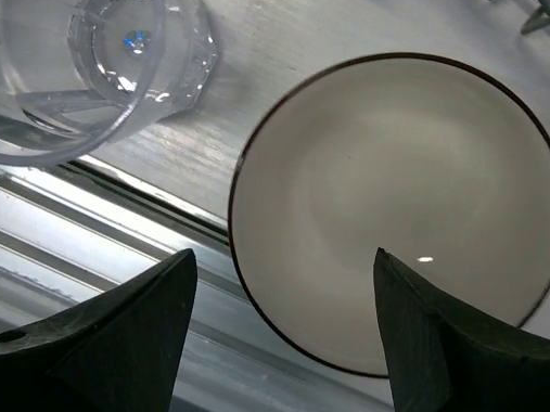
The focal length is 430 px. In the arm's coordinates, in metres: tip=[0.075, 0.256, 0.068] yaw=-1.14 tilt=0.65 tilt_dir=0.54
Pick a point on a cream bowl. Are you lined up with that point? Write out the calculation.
Cream bowl: at (398, 213)
Spot straight below the gripper: (294, 229)
Error right in the image ~ 0.046 m
Error up in the image ~ 0.005 m
Image right, in the arm's axes = (cos(yaw), sin(yaw)) = (cos(-1.14), sin(-1.14)) = (0.418, -0.909)
Image up, in the arm's axes = (-sin(yaw), cos(yaw)) = (0.909, 0.418)
Move = error right * image right + error up * image up = 0.046 * (0.418, -0.909) + 0.005 * (0.909, 0.418) = (0.024, -0.040) m
Goal = tip + move = (0.075, 0.256) + (0.024, -0.040) = (0.099, 0.216) m
Distance to move = sqrt(0.024**2 + (-0.040)**2) = 0.047 m
Lined up (within 0.02 m)? 0.047 >= 0.02, so no
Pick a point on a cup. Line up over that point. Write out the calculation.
Cup: at (84, 50)
Spot straight below the gripper: (294, 229)
Error right in the image ~ -0.098 m
Error up in the image ~ 0.078 m
Image right, in the arm's axes = (cos(yaw), sin(yaw)) = (cos(-1.14), sin(-1.14)) = (0.418, -0.909)
Image up, in the arm's axes = (-sin(yaw), cos(yaw)) = (0.909, 0.418)
Move = error right * image right + error up * image up = -0.098 * (0.418, -0.909) + 0.078 * (0.909, 0.418) = (0.030, 0.122) m
Goal = tip + move = (0.075, 0.256) + (0.030, 0.122) = (0.105, 0.378) m
Distance to move = sqrt(0.030**2 + 0.122**2) = 0.126 m
Lined up already (within 0.02 m)? 0.126 >= 0.02, so no
